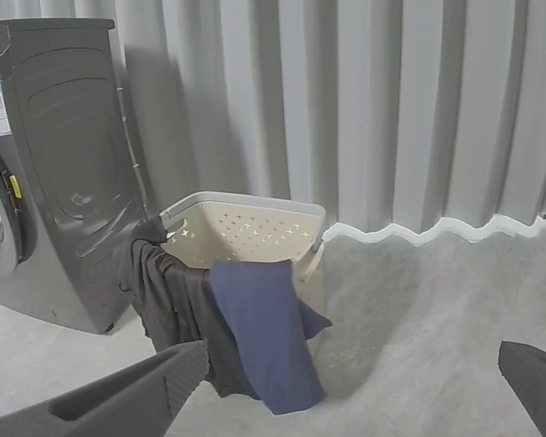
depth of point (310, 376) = 20.9 inches
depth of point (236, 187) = 49.0 inches
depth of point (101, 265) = 34.9 inches
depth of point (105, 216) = 35.4 inches
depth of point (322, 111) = 38.6 inches
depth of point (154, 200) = 50.2 inches
